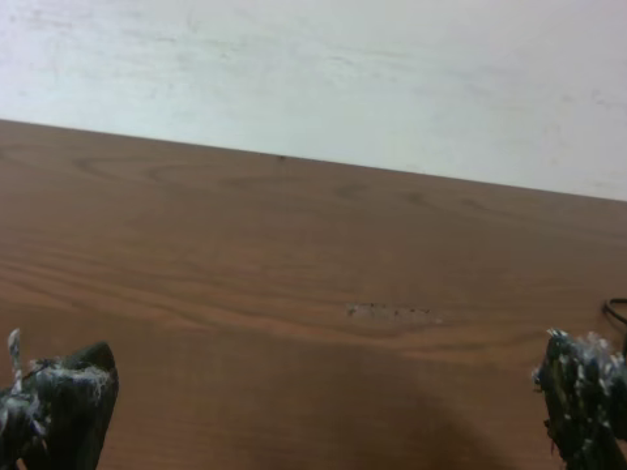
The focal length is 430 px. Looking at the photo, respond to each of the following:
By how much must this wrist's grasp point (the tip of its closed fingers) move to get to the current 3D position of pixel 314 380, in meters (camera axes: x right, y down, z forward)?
(0.000, 0.066, 0.196)

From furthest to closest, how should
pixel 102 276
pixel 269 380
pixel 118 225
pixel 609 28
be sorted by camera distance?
pixel 609 28, pixel 118 225, pixel 102 276, pixel 269 380

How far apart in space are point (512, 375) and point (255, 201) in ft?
1.019

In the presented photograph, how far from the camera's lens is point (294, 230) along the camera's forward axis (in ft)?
1.457

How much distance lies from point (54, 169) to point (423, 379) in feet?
1.547

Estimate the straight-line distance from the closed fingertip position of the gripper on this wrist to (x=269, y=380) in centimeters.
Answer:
20.5

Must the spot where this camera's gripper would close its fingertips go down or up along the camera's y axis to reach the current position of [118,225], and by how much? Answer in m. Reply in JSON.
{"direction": "up", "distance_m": 0.044}

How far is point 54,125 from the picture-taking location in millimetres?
606

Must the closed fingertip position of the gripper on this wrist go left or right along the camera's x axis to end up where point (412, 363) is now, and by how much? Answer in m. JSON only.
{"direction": "right", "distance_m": 0.072}

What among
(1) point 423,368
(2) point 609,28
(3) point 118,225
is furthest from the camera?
(2) point 609,28

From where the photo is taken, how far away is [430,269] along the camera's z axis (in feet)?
1.350

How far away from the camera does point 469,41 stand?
0.506m

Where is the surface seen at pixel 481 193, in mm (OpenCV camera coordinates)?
(226, -55, 565)

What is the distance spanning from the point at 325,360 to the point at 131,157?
0.394 meters

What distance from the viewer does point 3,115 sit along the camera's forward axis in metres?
0.603

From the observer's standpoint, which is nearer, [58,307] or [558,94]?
[58,307]

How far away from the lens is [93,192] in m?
0.466

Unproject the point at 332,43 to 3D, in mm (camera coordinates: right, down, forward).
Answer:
(24, -235, 518)

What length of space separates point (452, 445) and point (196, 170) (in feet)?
1.376

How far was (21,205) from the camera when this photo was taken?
0.433 metres

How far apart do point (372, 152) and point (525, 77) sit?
21.1 centimetres

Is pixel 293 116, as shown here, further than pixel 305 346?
Yes

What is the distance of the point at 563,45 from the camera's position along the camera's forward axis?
50.1 cm

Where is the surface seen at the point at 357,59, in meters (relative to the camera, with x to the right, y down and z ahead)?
(0.055, -0.219, 0.526)

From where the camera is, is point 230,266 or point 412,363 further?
point 230,266

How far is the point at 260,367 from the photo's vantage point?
29.6 cm

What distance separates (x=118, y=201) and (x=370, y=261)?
0.275 meters
